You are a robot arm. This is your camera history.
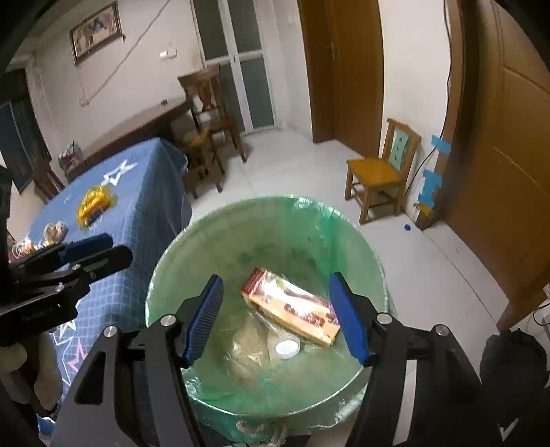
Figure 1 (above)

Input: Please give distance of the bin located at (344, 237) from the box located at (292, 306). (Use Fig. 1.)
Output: 11.1cm
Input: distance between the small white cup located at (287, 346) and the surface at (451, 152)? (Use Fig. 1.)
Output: 101.0cm
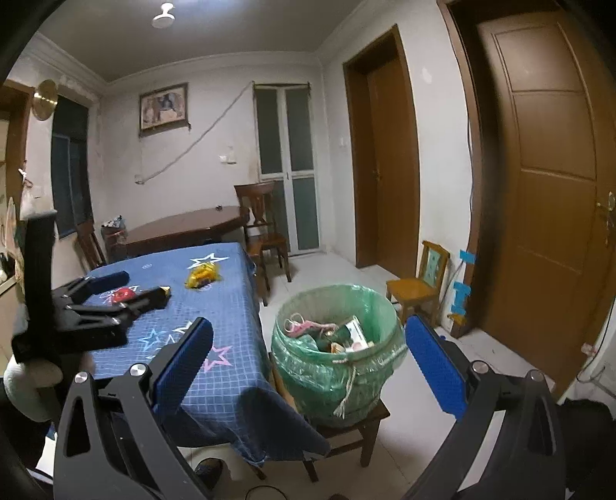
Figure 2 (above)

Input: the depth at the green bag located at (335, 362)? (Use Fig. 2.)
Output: 32.4cm
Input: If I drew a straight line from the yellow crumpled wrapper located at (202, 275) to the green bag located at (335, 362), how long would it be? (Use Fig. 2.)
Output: 42.2cm
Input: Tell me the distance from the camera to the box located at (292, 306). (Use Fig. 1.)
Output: 25.8cm
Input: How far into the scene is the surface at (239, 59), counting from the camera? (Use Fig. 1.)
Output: 164.4cm
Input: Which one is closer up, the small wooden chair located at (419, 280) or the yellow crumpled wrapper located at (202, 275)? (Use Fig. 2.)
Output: The yellow crumpled wrapper
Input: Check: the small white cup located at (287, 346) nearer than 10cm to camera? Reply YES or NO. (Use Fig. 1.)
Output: NO
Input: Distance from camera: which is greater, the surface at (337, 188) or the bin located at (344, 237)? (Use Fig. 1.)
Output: The surface at (337, 188)
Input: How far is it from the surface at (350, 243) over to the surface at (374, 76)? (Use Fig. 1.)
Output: 143.4cm
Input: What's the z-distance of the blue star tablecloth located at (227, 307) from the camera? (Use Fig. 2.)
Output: 47.0cm
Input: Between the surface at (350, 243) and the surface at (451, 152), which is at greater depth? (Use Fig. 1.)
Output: The surface at (451, 152)
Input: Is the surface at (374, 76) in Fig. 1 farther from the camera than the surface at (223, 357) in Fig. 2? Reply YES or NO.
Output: YES
